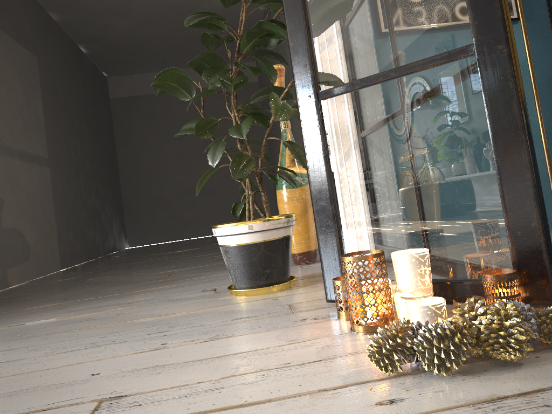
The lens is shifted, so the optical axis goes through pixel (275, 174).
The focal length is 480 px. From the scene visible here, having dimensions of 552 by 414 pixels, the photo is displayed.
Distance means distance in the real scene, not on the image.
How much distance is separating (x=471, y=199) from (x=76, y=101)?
19.9 ft

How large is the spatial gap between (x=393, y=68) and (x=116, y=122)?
7678mm

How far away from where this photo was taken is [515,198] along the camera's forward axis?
3.80ft

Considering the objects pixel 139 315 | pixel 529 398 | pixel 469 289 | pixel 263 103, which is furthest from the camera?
pixel 263 103

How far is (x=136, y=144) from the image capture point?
8.34 m

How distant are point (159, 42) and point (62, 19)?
1507mm

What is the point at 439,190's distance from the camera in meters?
1.28

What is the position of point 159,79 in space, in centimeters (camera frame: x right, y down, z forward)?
(-47, -38, 193)

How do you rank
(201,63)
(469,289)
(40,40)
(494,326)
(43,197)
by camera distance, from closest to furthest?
1. (494,326)
2. (469,289)
3. (201,63)
4. (43,197)
5. (40,40)

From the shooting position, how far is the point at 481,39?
119 cm

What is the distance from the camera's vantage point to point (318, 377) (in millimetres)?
909

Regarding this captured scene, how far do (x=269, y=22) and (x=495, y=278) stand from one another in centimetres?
123

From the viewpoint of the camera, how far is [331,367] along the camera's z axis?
3.12 feet

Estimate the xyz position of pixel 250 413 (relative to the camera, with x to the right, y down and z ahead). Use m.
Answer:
(-0.04, 0.40, 0.80)

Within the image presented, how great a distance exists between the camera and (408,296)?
100cm

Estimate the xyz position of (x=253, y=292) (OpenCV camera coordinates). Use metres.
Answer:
(-0.09, 0.47, 1.88)

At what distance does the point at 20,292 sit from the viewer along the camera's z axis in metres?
3.29

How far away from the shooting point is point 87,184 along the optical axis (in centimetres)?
629

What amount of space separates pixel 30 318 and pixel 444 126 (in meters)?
1.90

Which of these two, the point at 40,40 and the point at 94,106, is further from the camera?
the point at 94,106

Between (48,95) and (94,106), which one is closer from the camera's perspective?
(48,95)

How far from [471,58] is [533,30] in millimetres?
1813

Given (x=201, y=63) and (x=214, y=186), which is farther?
(x=214, y=186)
